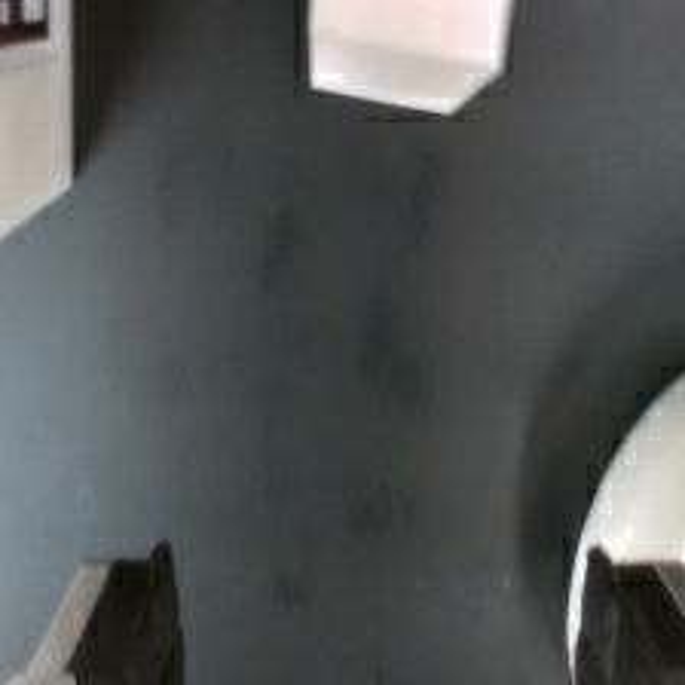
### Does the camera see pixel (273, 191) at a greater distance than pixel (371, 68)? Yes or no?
Yes.

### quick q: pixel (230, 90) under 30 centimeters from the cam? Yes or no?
Yes.

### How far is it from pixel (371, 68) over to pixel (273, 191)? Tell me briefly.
It comes to 3.7 centimeters.

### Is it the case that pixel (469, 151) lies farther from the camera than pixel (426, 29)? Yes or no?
Yes.

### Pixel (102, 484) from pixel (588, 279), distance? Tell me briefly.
I get 14.6 centimeters.

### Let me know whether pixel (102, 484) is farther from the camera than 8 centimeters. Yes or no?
Yes.

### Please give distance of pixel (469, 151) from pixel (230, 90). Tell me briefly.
Best guess: 6.2 centimeters.

